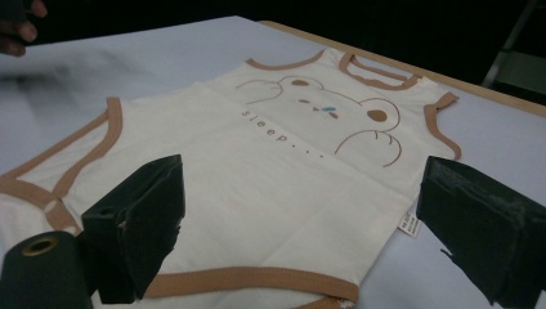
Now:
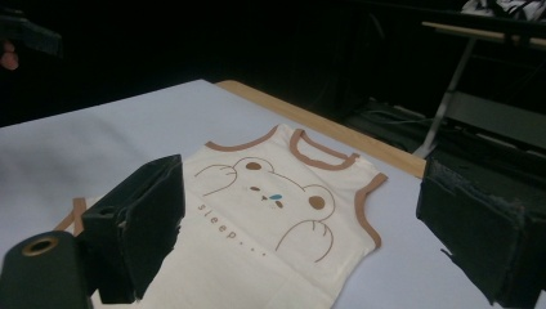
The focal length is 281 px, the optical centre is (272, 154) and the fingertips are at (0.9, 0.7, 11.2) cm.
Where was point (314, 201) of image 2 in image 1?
[374, 114]
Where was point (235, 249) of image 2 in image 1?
[287, 150]
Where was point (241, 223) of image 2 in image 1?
[292, 128]
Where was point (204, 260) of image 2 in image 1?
[252, 158]
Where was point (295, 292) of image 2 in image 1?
[364, 192]
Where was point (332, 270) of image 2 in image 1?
[406, 174]
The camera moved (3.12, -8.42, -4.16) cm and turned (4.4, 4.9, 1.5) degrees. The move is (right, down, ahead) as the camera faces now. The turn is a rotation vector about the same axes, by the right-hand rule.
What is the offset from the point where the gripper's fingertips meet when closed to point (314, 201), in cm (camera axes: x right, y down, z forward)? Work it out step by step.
Same point in image 1: (374, 114)
Lens distortion: small
Corrected for the turn = (374, 114) rotated by (-4.4, -4.9, -1.5) degrees = (346, 134)
Parallax in y = 134 - 201 = -67 px
Pixels from centre = 134 - 154 = -20 px
Depth = (focal length × move down - pixels from centre × move ahead) / parallax = (281 × (-8.42) - (-20) × (-4.16)) / (-67) = (-2366.02 - 83.2) / (-67) = -2449.22 / (-67) = 36.6 cm
Right of the camera = (x - centre x) × depth / focal length = (314 - 272) × 36.6 / 281 = 5.5 cm
Down from the camera = (y - centre y) × depth / focal length = (201 - 154) × 36.6 / 281 = 6.1 cm
From the fingertips = (right, down, depth) - fingertips = (5.5, 6.1, 36.6) - (0.9, 0.7, 11.2) = (4.6, 5.4, 25.4) cm
Is that point where the fingertips would close? no
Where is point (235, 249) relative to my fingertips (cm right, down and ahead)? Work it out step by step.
Same point in image 1: (287, 150)
Lens distortion: small
Corrected for the turn = (287, 150) rotated by (-4.4, -4.9, -1.5) degrees = (263, 172)
Parallax in y = 172 - 249 = -77 px
Pixels from centre = 172 - 154 = 18 px
Depth = (focal length × move down - pixels from centre × move ahead) / parallax = (281 × (-8.42) - 18 × (-4.16)) / (-77) = (-2366.02 - (-74.88)) / (-77) = -2291.14 / (-77) = 29.8 cm
Right of the camera = (x - centre x) × depth / focal length = (235 - 272) × 29.8 / 281 = -3.9 cm
Down from the camera = (y - centre y) × depth / focal length = (249 - 154) × 29.8 / 281 = 10.1 cm
From the fingertips = (right, down, depth) - fingertips = (-3.9, 10.1, 29.8) - (0.9, 0.7, 11.2) = (-4.8, 9.4, 18.6) cm
Is that point where the fingertips would close? no
